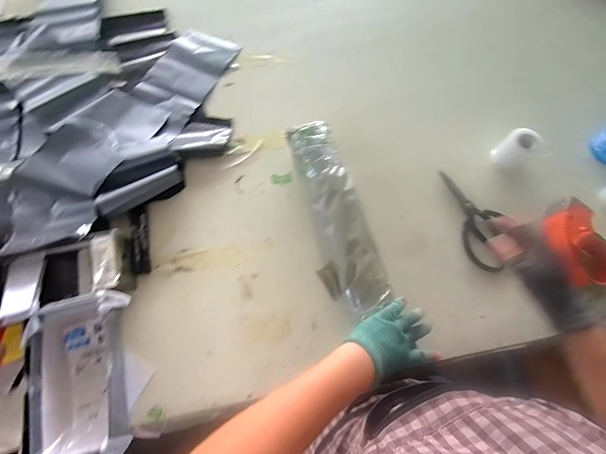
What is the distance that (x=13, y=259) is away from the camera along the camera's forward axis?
55.0 centimetres

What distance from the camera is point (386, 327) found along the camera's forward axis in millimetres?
417

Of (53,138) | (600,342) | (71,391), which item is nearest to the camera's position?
(600,342)

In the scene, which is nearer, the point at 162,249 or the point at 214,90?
the point at 162,249

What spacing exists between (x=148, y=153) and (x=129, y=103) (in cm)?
15.3

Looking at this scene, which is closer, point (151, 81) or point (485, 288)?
point (485, 288)

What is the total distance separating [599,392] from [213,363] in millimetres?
537

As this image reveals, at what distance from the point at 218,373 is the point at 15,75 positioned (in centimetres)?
83.2

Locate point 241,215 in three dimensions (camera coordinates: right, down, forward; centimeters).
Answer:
(-12.3, -2.2, 61.4)

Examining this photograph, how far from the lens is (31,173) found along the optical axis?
0.596 m

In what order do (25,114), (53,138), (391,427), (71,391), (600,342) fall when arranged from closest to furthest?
1. (391,427)
2. (600,342)
3. (71,391)
4. (53,138)
5. (25,114)

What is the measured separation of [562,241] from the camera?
504 millimetres

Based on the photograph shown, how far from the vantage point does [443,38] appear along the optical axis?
1.371 metres

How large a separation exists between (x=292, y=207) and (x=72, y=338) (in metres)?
0.453

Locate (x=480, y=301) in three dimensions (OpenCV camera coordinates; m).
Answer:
(0.318, 0.133, 0.552)

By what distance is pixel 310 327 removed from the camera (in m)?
0.544

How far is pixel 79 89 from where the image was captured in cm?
70.5

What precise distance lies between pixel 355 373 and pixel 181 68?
0.767 metres

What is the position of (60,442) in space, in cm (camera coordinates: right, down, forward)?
(-36.9, 32.8, 46.8)

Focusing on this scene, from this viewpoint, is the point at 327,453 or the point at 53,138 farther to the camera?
the point at 53,138

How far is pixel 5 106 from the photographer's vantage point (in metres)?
0.733

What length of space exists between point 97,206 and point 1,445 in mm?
408

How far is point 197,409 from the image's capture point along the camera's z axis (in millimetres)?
515
